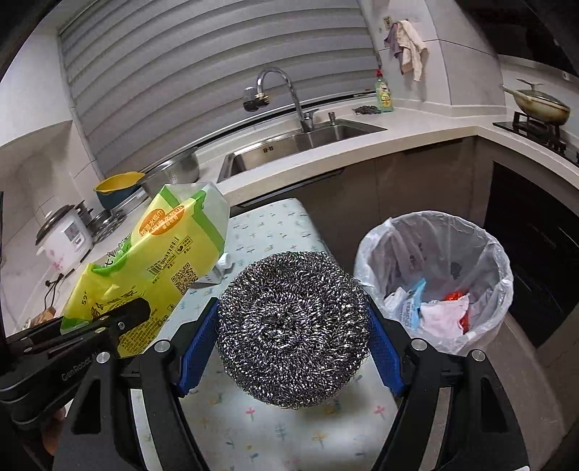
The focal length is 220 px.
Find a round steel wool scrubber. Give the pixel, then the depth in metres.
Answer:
(292, 325), 0.098 metres

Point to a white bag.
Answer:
(433, 275)

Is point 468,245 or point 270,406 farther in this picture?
point 468,245

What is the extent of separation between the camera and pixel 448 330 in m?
0.289

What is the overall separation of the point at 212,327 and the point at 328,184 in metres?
0.553

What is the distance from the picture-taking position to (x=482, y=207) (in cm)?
69.8

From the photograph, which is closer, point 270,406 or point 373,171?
point 270,406

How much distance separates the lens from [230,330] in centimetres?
10.1

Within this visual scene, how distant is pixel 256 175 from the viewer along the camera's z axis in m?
0.572

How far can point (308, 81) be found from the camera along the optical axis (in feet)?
3.017

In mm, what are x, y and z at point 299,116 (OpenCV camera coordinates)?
(39, -553, 870)

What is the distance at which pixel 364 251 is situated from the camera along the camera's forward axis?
31.3cm

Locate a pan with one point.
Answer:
[539, 104]

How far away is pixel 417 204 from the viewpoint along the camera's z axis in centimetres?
69.9

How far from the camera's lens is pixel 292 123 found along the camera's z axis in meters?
0.988

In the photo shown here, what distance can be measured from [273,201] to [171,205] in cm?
43.8

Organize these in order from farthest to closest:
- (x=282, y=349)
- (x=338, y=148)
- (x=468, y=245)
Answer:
(x=338, y=148) > (x=468, y=245) > (x=282, y=349)

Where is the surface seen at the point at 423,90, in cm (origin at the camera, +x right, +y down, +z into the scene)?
(61.5, -70.7, 72.0)

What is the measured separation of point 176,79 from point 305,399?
1230 millimetres

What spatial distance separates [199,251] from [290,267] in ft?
0.214
